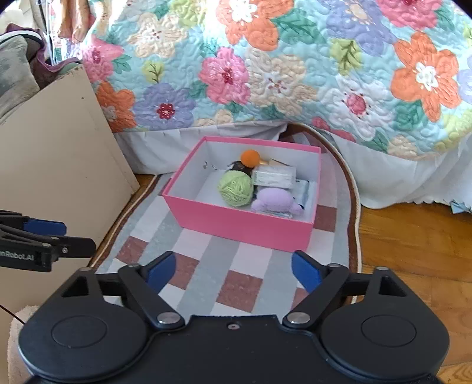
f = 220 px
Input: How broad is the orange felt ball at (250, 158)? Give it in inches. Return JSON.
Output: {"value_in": 1.6}
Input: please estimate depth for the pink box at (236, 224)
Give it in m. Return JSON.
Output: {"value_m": 0.393}
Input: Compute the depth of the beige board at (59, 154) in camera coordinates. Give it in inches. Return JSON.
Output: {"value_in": 13.1}
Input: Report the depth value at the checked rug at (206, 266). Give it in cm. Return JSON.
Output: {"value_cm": 41.5}
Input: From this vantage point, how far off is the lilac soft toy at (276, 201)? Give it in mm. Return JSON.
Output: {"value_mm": 421}
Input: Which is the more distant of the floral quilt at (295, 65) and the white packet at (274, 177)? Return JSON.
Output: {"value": "white packet"}
